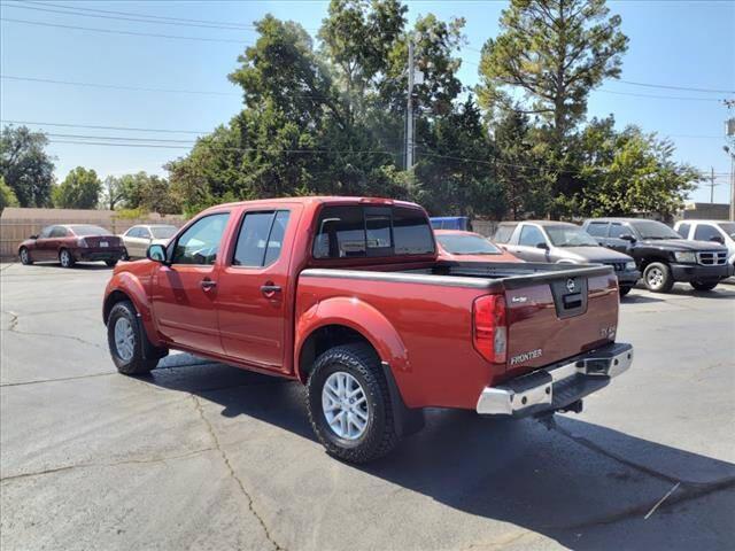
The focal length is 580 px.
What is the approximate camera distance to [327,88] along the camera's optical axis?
1272 inches

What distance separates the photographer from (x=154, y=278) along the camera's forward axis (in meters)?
5.94

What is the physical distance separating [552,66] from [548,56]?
60 centimetres

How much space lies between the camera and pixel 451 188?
3145 centimetres

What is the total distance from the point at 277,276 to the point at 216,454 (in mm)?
1401

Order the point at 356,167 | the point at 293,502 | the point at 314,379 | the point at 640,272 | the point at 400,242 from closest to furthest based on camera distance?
the point at 293,502 < the point at 314,379 < the point at 400,242 < the point at 640,272 < the point at 356,167

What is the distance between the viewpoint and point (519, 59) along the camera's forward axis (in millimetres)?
35500

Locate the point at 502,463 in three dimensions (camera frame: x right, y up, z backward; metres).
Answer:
(0.95, -1.33, -4.13)

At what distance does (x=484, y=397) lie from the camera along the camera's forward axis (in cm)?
333

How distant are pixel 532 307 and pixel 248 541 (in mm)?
2095

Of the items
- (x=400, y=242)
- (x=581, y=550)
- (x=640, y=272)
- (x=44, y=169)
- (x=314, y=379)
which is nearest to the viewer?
(x=581, y=550)

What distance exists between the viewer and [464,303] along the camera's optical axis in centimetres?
338

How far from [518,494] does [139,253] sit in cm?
2025

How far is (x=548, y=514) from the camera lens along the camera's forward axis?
340cm

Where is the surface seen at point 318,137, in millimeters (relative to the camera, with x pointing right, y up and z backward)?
(-2564, 7271, -30734)

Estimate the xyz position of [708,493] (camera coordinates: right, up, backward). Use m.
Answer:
(2.13, -1.36, -3.67)

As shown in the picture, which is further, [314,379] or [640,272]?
[640,272]

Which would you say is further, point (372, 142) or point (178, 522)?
point (372, 142)

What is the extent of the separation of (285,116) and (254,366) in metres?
28.3

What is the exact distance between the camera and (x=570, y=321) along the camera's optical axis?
3906 mm

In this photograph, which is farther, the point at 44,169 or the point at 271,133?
the point at 44,169

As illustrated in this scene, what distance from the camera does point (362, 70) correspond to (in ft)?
111

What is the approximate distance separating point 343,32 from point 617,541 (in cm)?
3424
